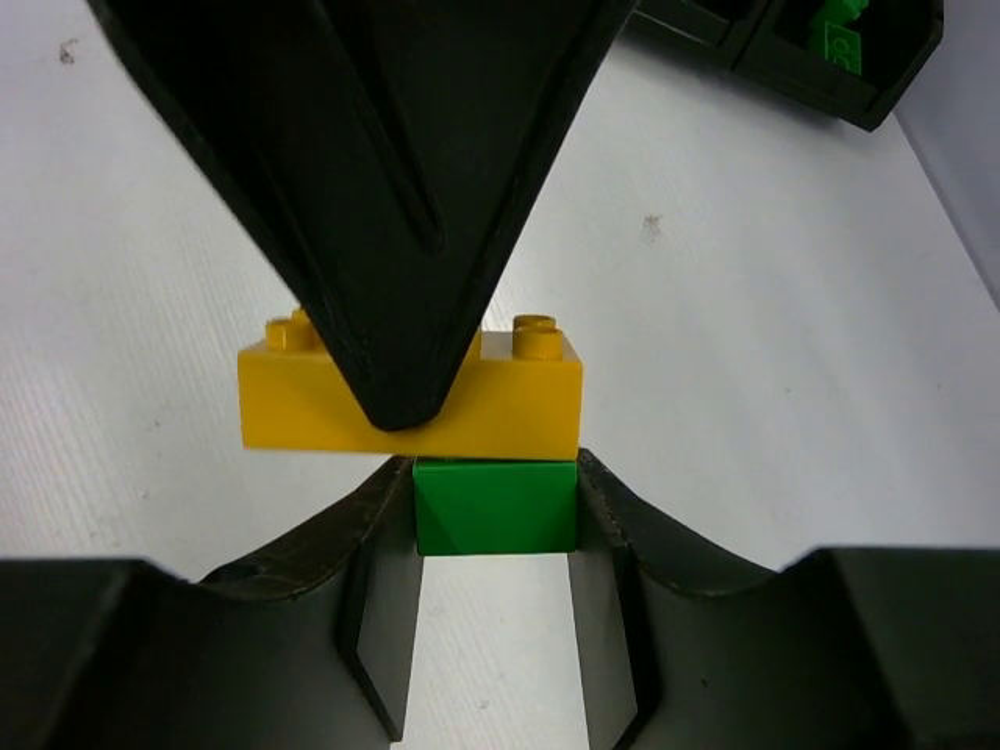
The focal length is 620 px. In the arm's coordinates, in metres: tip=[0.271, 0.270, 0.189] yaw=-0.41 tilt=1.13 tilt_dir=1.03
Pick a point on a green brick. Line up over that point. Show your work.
Green brick: pixel (477, 507)
Where the gripper would land: (494, 458)
Offset right in the picture: about -0.010 m
Offset up in the picture: about -0.012 m
Picture right, in the arm's axes = (cos(yaw), sin(yaw)) = (cos(-0.41), sin(-0.41)) = (0.917, -0.399)
Picture up, in the arm's axes = (-sin(yaw), cos(yaw)) = (0.399, 0.917)
Move = offset right * picture right + offset up * picture up = -0.010 * (0.917, -0.399) + (-0.012) * (0.399, 0.917) = (-0.014, -0.007) m
New position = tip + move = (0.271, 0.270) + (-0.014, -0.007) = (0.257, 0.263) m
Distance to move = sqrt((-0.014)^2 + (-0.007)^2) = 0.016 m
Lined up already (within 0.02 m)? 0.016 < 0.02, so yes
